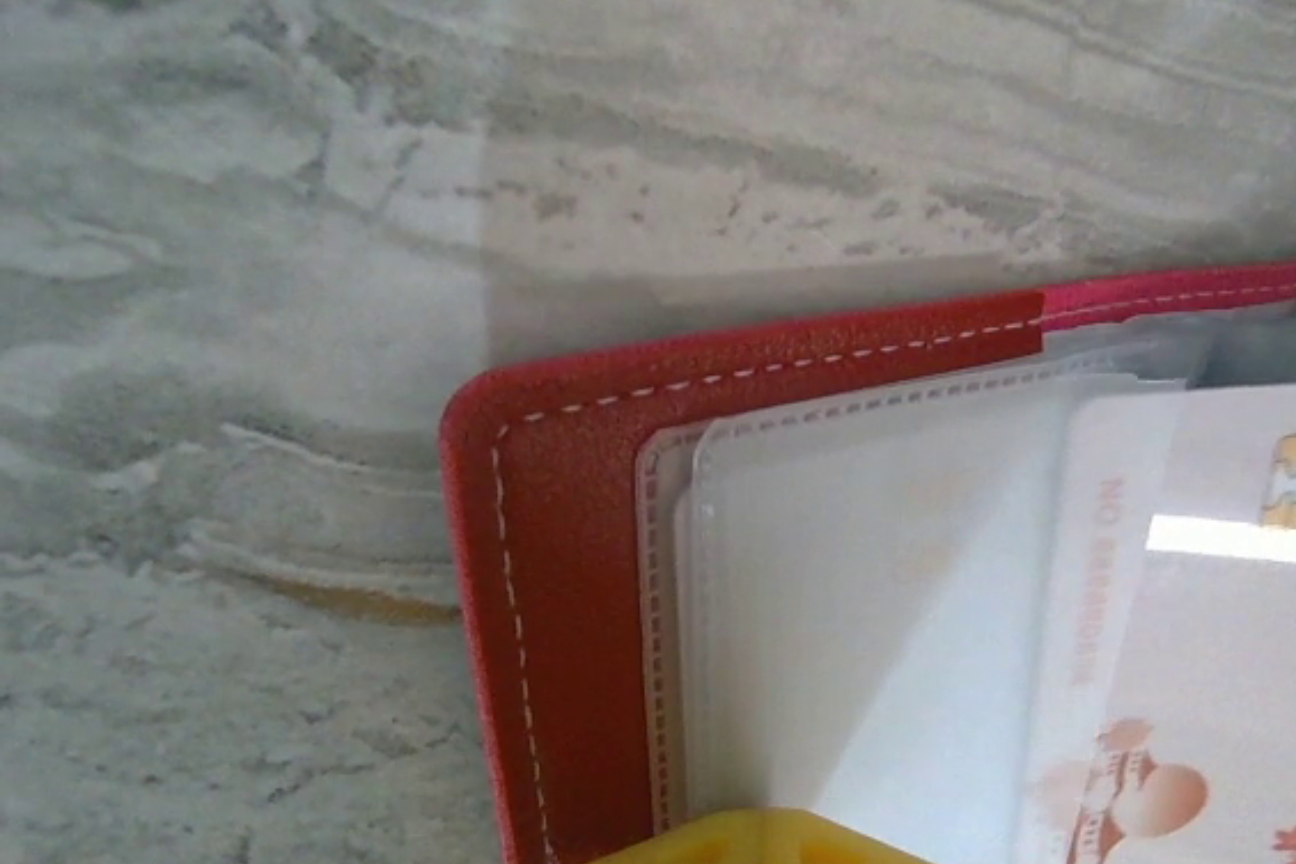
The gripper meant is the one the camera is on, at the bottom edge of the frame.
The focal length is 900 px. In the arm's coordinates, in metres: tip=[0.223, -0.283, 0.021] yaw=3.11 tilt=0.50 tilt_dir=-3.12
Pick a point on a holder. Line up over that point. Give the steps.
Holder: pixel (565, 635)
Going straight down, the gripper lands at: (717, 806)
Error right in the image ≈ -0.016 m
Error up in the image ≈ 0.030 m
Image right, in the arm's axes = (cos(yaw), sin(yaw)) = (cos(3.11), sin(3.11)) = (-1.000, 0.032)
Image up, in the arm's axes = (-sin(yaw), cos(yaw)) = (-0.032, -1.000)
Move = error right × image right + error up × image up = -0.016 × (-1.000, 0.032) + 0.030 × (-0.032, -1.000) = (0.015, -0.031) m
New position = tip + move = (0.223, -0.283) + (0.015, -0.031) = (0.238, -0.314) m
Distance to move = √(0.015² + (-0.031)²) = 0.034 m
Lined up before the move (within 0.02 m)? 0.034 ≥ 0.02, so no
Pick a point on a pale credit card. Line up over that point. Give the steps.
Pale credit card: pixel (1237, 661)
Going straight down, the gripper lands at: (717, 806)
Error right in the image ≈ 0.060 m
Error up in the image ≈ 0.011 m
Image right, in the arm's axes = (cos(yaw), sin(yaw)) = (cos(3.11), sin(3.11)) = (-1.000, 0.032)
Image up, in the arm's axes = (-sin(yaw), cos(yaw)) = (-0.032, -1.000)
Move = error right × image right + error up × image up = 0.060 × (-1.000, 0.032) + 0.011 × (-0.032, -1.000) = (-0.060, -0.009) m
New position = tip + move = (0.223, -0.283) + (-0.060, -0.009) = (0.163, -0.292) m
Distance to move = √((-0.060)² + (-0.009)²) = 0.061 m
Lined up before the move (within 0.02 m)? 0.061 ≥ 0.02, so no
